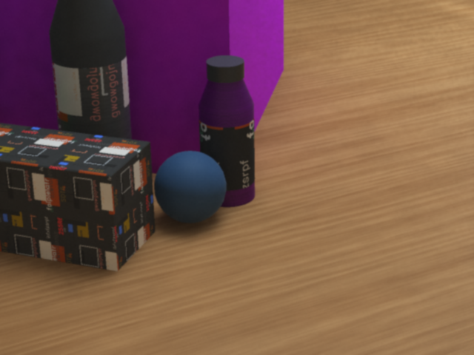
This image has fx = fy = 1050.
> From where this photo was taken, how far away is the point at (454, 275) (inches)?
29.5 in
> Give me the depth of the point at (241, 109). (in inches)
32.6 in
> How far away does the bottle @ (229, 127) sit from the point where this was shot (inches)?
32.7 in
> Which has the larger distance to the camera, the point at (447, 30) or the ball @ (189, 186)?
The point at (447, 30)
> camera to the point at (178, 11) distance pls
(in inches)
33.8 in
